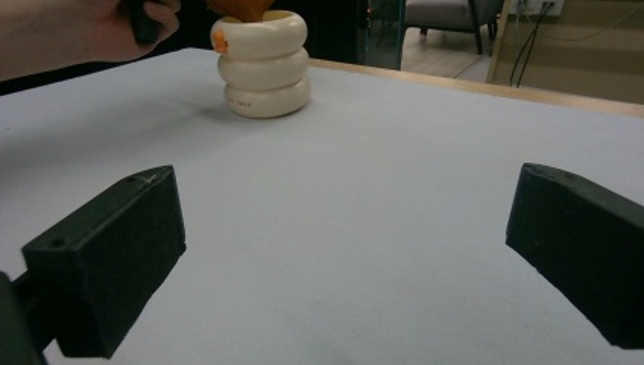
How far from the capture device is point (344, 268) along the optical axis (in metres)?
0.194

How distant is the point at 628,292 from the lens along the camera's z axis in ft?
0.203

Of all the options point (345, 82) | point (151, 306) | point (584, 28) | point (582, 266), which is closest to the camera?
point (582, 266)

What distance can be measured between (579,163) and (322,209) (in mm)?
214

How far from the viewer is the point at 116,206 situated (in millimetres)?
66

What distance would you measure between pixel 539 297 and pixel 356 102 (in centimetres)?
28.9

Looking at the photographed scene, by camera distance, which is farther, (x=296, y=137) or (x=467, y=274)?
(x=296, y=137)

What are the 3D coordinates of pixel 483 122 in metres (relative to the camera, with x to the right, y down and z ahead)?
(0.168, -0.062, 0.340)

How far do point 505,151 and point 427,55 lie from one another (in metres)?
3.308

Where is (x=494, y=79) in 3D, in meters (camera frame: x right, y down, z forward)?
(0.756, -0.448, 1.436)

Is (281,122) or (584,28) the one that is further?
(584,28)

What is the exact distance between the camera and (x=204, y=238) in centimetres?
22.2

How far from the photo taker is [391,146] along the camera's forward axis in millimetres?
308

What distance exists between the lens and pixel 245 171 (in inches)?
11.34

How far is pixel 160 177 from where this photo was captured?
0.080 metres

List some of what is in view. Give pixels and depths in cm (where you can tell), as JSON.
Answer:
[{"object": "holder", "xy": [262, 64], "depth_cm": 33.9}, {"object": "brush handle", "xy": [239, 6]}]

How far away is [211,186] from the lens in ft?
0.892

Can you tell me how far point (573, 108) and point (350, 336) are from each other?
356 mm
